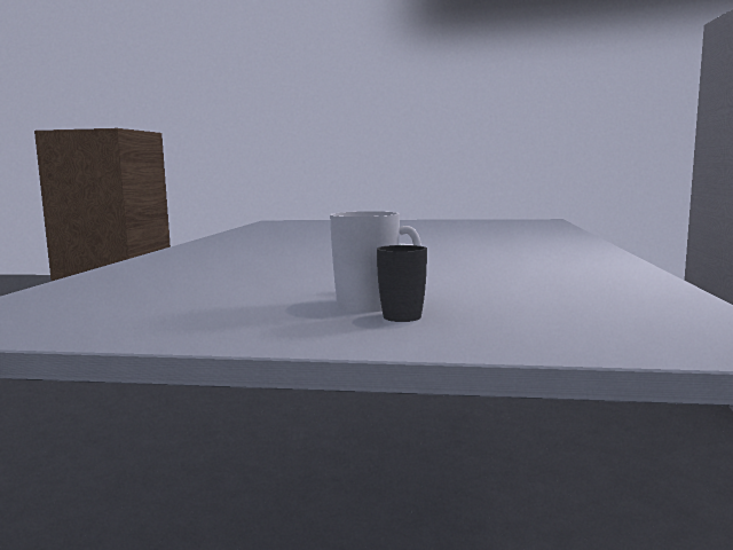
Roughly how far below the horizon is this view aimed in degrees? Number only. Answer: 10
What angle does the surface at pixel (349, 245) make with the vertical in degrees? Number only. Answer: 2
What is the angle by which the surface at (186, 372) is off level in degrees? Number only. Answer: 90
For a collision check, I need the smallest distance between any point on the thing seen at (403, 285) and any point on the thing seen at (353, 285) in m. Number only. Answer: 0.006
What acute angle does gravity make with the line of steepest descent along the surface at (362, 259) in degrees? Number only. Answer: 3
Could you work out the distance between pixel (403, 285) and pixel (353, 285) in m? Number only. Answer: 0.078
